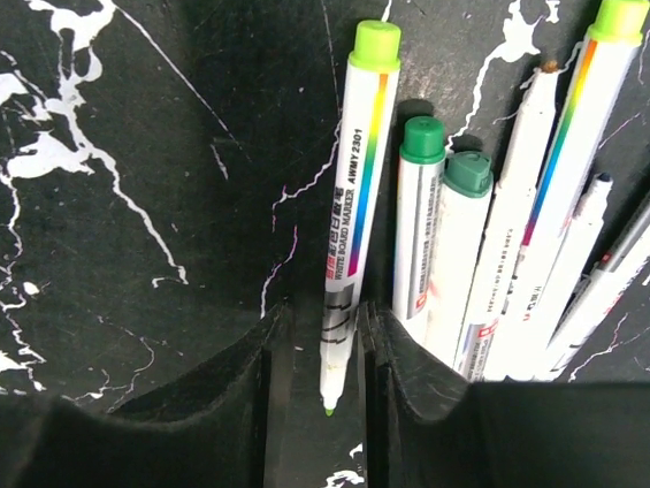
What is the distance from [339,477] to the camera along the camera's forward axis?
0.733 ft

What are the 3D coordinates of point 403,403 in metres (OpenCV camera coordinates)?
(0.011, 0.023, 0.070)

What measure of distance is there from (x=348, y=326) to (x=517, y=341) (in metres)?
0.056

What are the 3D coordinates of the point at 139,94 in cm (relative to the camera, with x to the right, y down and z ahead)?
(-4.0, -3.2, 11.1)

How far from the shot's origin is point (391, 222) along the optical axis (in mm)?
135

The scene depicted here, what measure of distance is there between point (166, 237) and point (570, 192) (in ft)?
0.345

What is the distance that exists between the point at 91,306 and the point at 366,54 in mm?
108

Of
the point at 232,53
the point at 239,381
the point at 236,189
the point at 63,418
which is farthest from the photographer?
the point at 236,189

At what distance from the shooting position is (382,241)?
13.9 centimetres

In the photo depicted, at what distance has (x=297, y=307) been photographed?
0.505 ft

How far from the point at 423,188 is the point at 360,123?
0.022 metres

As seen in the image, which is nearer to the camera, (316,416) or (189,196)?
(189,196)

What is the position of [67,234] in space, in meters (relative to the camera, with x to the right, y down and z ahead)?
(-0.067, -0.002, 0.134)

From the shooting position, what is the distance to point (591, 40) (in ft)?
0.331

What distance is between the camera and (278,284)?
5.80 inches

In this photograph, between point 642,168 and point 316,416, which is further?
point 316,416

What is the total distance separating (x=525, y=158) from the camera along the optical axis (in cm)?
11.7

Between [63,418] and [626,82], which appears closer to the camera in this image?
[63,418]

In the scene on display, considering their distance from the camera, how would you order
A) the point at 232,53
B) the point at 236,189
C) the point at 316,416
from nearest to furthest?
the point at 232,53
the point at 236,189
the point at 316,416

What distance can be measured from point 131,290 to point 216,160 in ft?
0.168

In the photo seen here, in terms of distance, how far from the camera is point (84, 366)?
0.167 metres

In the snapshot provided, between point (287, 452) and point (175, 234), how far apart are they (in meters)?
0.118

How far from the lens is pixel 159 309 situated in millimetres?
152
